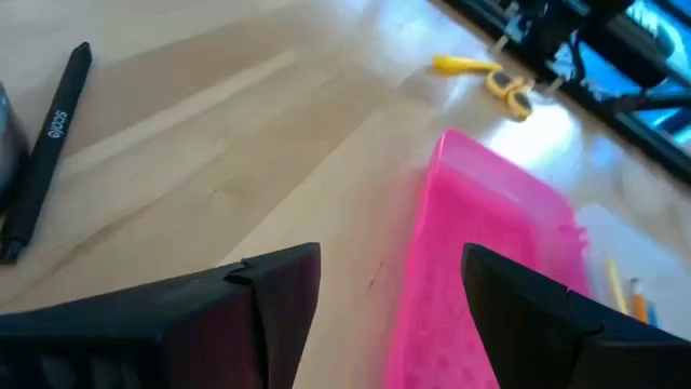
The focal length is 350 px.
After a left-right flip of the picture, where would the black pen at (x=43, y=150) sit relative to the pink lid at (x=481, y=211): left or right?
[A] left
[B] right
B

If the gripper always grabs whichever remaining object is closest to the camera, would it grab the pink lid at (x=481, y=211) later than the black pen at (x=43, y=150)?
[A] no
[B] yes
B

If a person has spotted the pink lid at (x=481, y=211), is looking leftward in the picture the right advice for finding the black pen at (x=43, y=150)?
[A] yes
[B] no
A

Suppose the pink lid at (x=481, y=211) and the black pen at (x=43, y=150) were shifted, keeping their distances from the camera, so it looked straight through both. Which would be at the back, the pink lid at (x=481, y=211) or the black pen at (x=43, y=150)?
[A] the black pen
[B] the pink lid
B

